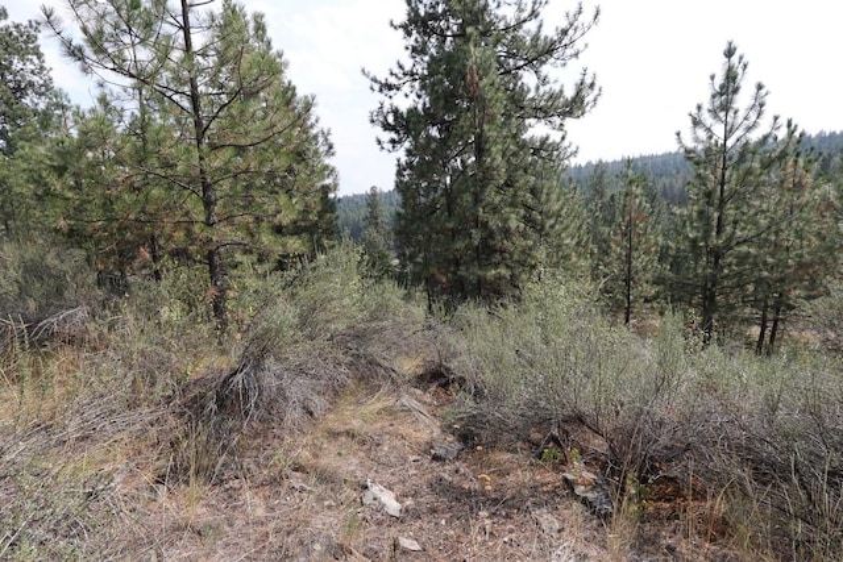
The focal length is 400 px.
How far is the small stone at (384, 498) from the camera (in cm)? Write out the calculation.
Edge pixels: (364, 490), (402, 508)
Actual span ≈ 29.2 cm
Span in pixels = √((402 - 364)² + (508 - 490)²) = 42 px
Distance from the camera = focal length × actual span / span in pixels = 400 × 29.2 / 42 = 278.1 cm
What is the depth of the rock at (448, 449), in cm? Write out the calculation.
Edge pixels: (429, 450), (462, 450)
Actual span ≈ 28.7 cm
Span in pixels = 462 - 429 = 33 px
Distance from the camera = focal length × actual span / span in pixels = 400 × 28.7 / 33 = 347.9 cm
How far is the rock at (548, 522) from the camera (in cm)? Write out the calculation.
Edge pixels: (535, 510), (557, 534)
Actual span ≈ 20.8 cm
Span in pixels = √((557 - 535)² + (534 - 510)²) = 33 px
Distance from the camera = focal length × actual span / span in pixels = 400 × 20.8 / 33 = 252.1 cm
